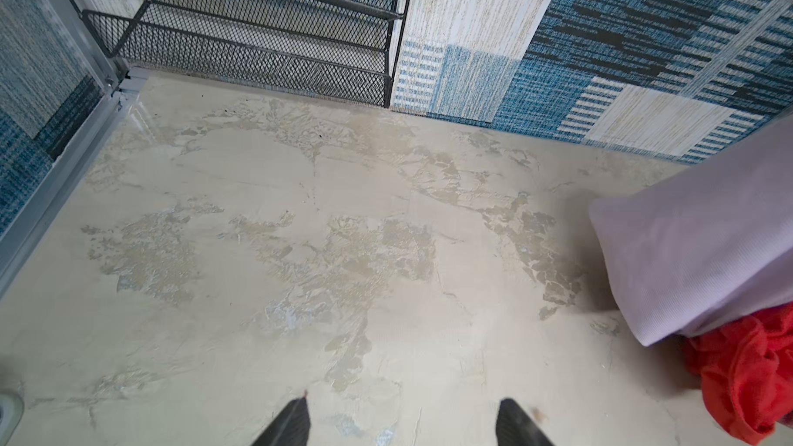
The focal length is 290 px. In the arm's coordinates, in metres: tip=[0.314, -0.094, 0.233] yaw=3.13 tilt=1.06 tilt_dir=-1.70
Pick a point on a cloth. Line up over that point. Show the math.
Cloth: at (724, 250)
Where the gripper would land: (349, 442)
Offset right in the picture ≈ 0.320 m
Offset up in the picture ≈ 0.137 m
Picture right, in the arm's axes = (cos(yaw), sin(yaw)) = (cos(3.13), sin(3.13)) = (-1.000, 0.012)
Picture up, in the arm's axes = (-sin(yaw), cos(yaw)) = (-0.012, -1.000)
Move = offset right · picture right + offset up · picture up = 0.320 · (-1.000, 0.012) + 0.137 · (-0.012, -1.000) = (-0.322, -0.133) m
Target = tip + move = (0.314, -0.094) + (-0.322, -0.133) = (-0.008, -0.227) m
Length of the move = √((-0.322)² + (-0.133)²) = 0.348 m
Lined up before the move (within 0.02 m)? 0.348 ≥ 0.02, so no
